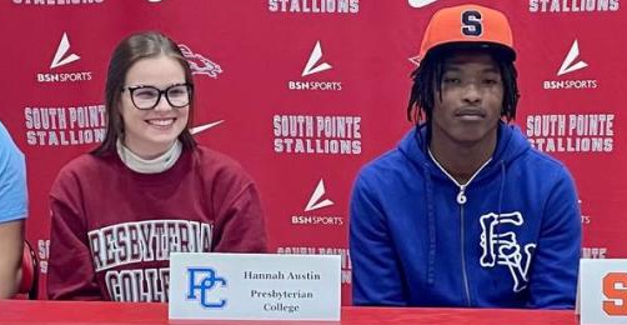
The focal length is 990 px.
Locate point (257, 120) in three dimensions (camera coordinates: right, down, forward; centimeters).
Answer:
(-20, -15, 355)

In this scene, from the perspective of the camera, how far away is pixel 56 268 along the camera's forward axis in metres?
2.07

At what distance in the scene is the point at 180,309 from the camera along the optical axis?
105 centimetres

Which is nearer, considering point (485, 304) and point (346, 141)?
point (485, 304)

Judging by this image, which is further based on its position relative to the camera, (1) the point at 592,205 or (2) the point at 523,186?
(1) the point at 592,205

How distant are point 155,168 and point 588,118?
75.7 inches

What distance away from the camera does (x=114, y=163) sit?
83.4 inches

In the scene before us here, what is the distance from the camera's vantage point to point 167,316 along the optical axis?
106cm

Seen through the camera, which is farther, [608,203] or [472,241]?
[608,203]

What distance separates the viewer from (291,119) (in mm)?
3545

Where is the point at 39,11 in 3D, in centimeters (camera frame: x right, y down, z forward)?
(-95, -52, 345)

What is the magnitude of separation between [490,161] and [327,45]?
1.50 metres

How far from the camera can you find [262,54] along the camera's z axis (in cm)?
349

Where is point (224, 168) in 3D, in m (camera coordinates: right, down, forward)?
(-0.19, 0.01, 2.14)

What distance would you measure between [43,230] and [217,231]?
1696 millimetres

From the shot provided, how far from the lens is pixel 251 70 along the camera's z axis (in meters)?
3.50

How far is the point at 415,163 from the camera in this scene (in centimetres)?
210

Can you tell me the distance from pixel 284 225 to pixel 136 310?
8.40ft

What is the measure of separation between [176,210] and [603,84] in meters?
1.92

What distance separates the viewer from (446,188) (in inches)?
81.3

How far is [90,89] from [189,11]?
0.45 metres
